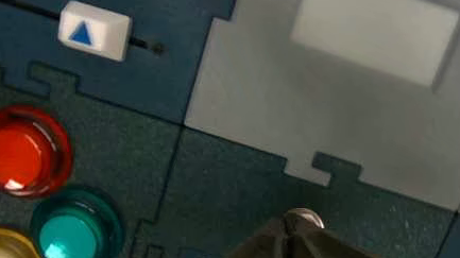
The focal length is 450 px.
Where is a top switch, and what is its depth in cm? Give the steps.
Location: (95, 29)
Opposite edges: (60, 20), (127, 40)
Size in pixels = √((127 - 60)² + (40 - 20)²) = 70 px
Actual size ≈ 2.0 cm
Depth = focal length · actual size / size in pixels = 450 · 2.0 / 70 = 12.9 cm
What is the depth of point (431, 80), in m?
0.147
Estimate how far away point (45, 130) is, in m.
0.152
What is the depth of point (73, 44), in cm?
13.4
